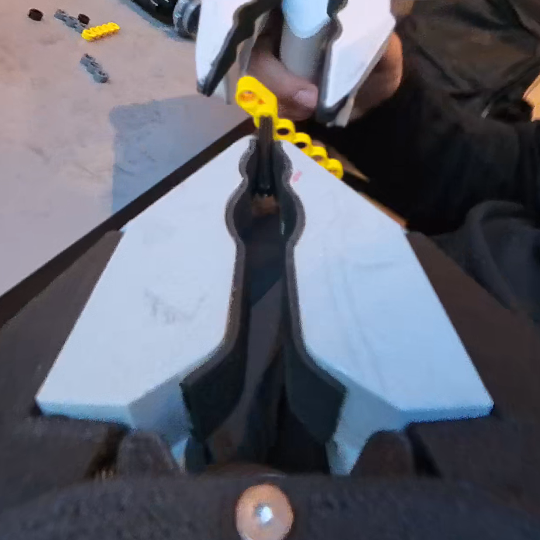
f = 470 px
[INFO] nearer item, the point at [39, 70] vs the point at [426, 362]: The point at [426, 362]
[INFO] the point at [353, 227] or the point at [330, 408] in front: The point at [330, 408]
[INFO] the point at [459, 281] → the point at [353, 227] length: 2.3 cm
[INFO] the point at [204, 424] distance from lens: 8.0 cm
